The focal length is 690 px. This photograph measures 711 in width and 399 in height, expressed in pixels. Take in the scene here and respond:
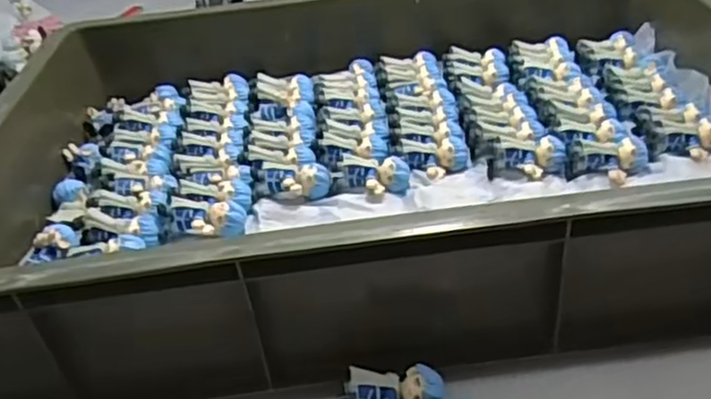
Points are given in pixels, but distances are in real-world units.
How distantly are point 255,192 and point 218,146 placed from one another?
7.8 cm

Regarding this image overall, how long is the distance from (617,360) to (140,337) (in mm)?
300

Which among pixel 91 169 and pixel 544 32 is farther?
pixel 544 32

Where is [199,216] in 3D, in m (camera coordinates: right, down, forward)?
(-0.116, 0.014, 0.518)

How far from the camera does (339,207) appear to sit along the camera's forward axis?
0.54m

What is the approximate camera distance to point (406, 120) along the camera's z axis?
60.7 cm

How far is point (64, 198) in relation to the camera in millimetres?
580

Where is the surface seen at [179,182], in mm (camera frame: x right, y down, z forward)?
(-141, -13, 558)

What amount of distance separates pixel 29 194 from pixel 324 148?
25.7 centimetres

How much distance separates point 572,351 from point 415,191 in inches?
7.01

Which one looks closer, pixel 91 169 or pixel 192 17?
pixel 91 169

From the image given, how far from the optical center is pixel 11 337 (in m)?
0.41

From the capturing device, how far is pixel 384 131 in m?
0.60

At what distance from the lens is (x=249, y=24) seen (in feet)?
2.42

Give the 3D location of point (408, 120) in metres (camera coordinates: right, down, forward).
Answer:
(0.047, -0.069, 0.608)

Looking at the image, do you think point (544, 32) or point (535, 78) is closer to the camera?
point (535, 78)

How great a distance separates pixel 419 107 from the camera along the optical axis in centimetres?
62.4

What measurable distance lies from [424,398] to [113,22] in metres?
0.53

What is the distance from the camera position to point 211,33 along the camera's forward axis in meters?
0.75

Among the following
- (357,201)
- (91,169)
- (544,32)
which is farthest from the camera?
(544,32)

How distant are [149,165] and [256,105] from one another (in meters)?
0.12

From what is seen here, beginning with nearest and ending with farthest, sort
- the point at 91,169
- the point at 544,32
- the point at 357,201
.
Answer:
the point at 357,201, the point at 91,169, the point at 544,32

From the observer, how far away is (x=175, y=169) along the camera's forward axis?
587 mm
